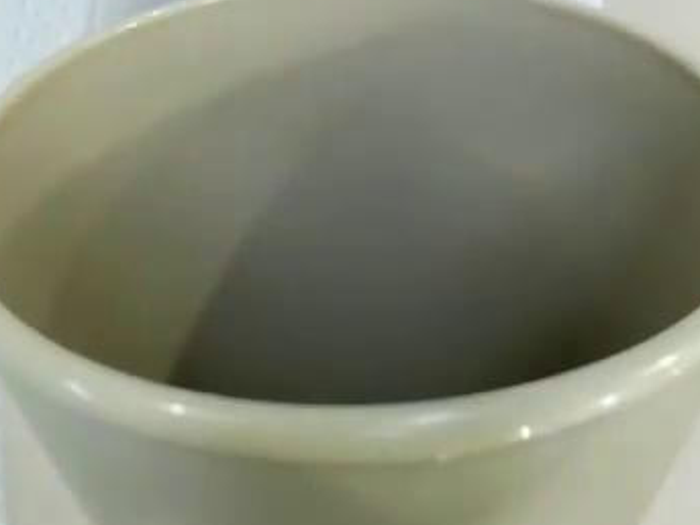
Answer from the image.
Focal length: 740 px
Between the spot at pixel (29, 25) and the spot at pixel (66, 27), the nearer to the camera turns out to be the spot at pixel (29, 25).
From where the picture was taken, the spot at pixel (13, 423) is about 293 mm away.
distance from the spot at pixel (52, 33) to the spot at pixel (66, 27) is roughly 19 mm
The range from the camera to the spot at pixel (52, 33) is 273 mm.
The distance separating the spot at pixel (698, 503) and the spot at pixel (7, 419) is roughly 313 mm.
